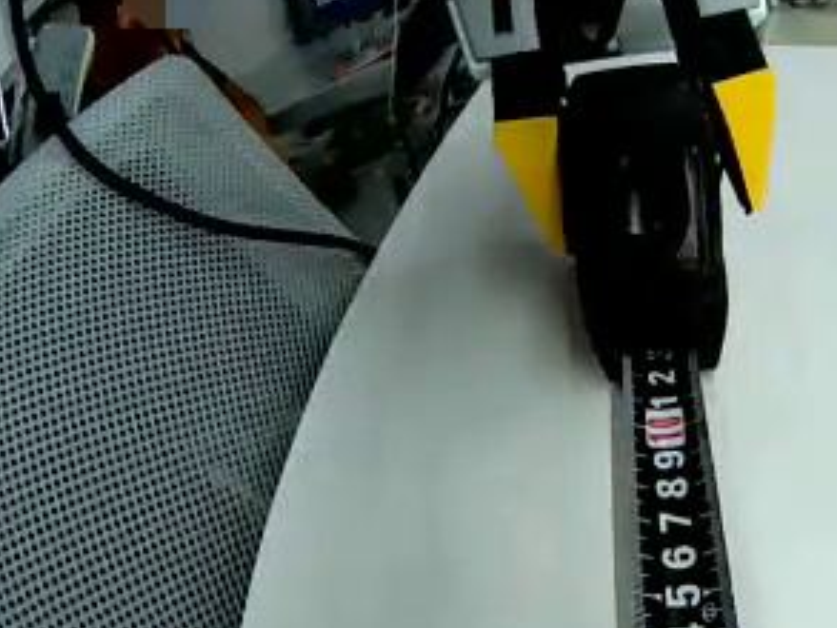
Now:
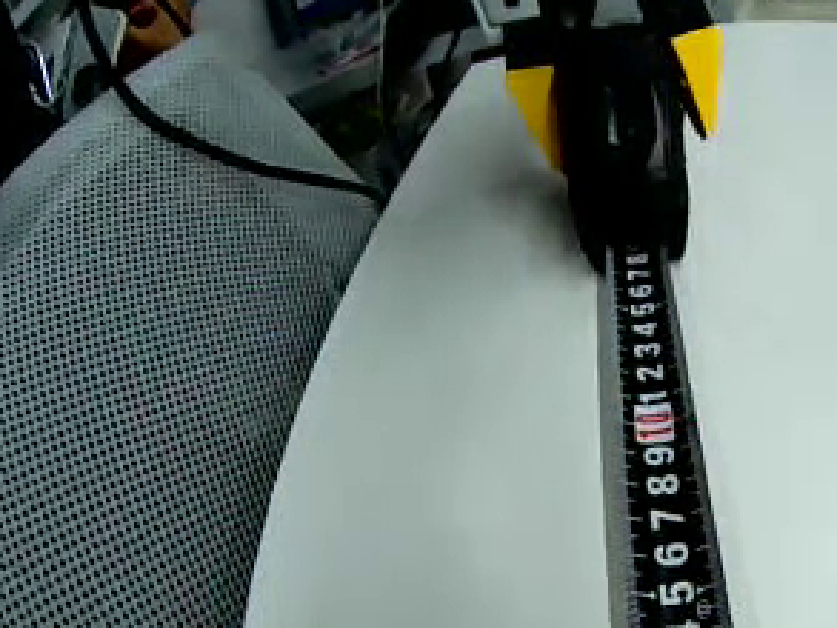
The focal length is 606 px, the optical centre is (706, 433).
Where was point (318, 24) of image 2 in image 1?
[338, 22]
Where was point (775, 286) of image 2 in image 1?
[819, 416]
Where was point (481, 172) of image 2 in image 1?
[476, 230]
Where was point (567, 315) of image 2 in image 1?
[567, 444]
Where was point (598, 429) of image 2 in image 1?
[603, 612]
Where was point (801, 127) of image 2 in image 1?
out of view
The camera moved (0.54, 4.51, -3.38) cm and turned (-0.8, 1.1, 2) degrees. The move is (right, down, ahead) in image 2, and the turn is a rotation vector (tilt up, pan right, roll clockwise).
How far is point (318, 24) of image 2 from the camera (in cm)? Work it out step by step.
In image 1: (338, 22)
Lens distortion: too large to triangulate
Depth ≈ 161.1 cm
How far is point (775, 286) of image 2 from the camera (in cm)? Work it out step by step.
In image 1: (819, 416)
Lens distortion: small
Without the rotation = (819, 416) rotated by (0.8, -1.1, -2) degrees = (806, 404)
Parallax in y = 404 − 286 = 118 px
Pixels from centre = 404 − 433 = -29 px
Depth = (focal length × move down − pixels from centre × move ahead) ÷ parallax = (606 × 4.51 − (-29) × (-3.38)) ÷ 118 = (2733.06 − 98.02) ÷ 118 = 2635.04 ÷ 118 = 22.3 cm
